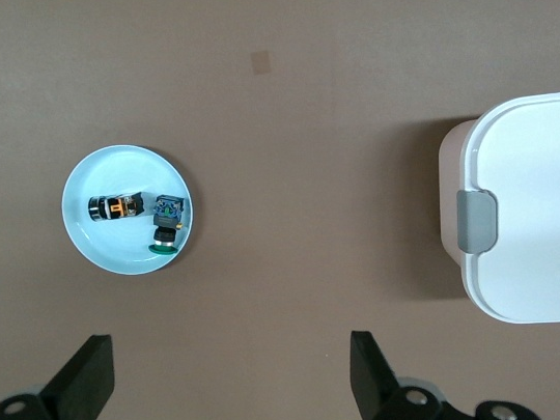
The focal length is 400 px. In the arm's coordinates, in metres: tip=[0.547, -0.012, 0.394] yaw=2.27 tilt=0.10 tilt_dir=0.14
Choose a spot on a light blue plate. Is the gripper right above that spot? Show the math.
Light blue plate: at (121, 169)
Where the gripper would land: (267, 184)
Offset right in the picture ≈ -0.204 m
Offset up in the picture ≈ 0.024 m
Picture right, in the arm's axes = (cos(yaw), sin(yaw)) = (cos(2.27), sin(2.27)) = (-0.644, 0.765)
Picture up, in the arm's axes = (-sin(yaw), cos(yaw)) = (-0.765, -0.644)
Move = offset right × picture right + offset up × picture up = -0.204 × (-0.644, 0.765) + 0.024 × (-0.765, -0.644) = (0.113, -0.172) m
Target = tip + move = (0.547, -0.012) + (0.113, -0.172) = (0.660, -0.184) m
Distance to move = √(0.113² + (-0.172)²) = 0.206 m
Lined up (within 0.02 m)? 0.206 ≥ 0.02, so no
